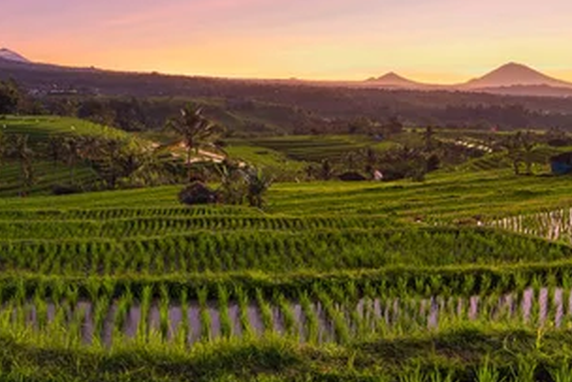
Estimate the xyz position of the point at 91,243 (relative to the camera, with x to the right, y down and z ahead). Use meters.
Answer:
(-5.40, 1.46, 14.36)

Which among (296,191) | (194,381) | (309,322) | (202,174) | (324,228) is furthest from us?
(202,174)

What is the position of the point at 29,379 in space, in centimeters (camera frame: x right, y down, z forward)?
(-275, 201, 561)

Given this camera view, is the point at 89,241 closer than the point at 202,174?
Yes

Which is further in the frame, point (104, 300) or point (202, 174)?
point (202, 174)

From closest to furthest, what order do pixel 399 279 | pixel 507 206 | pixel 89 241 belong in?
pixel 399 279 → pixel 89 241 → pixel 507 206

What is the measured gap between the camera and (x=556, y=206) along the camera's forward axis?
26436 millimetres

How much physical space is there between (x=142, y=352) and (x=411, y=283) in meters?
6.87

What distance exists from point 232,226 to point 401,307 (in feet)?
35.2

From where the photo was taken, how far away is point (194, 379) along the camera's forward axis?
6077 mm

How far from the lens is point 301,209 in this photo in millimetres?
30359

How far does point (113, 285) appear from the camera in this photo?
10.4m

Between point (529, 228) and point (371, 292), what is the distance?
11856mm

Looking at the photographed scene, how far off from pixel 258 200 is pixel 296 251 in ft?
63.5

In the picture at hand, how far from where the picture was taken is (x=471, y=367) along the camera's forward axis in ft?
22.7

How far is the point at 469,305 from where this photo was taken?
10818 mm

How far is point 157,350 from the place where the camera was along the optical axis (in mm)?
6473

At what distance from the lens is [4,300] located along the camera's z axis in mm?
9803

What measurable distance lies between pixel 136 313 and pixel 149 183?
5136 centimetres

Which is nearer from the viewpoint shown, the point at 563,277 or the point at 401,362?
the point at 401,362

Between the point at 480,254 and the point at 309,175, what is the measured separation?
181 ft

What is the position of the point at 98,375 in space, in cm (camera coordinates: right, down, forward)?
(-207, 201, 586)

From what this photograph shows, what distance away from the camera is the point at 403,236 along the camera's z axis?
664 inches
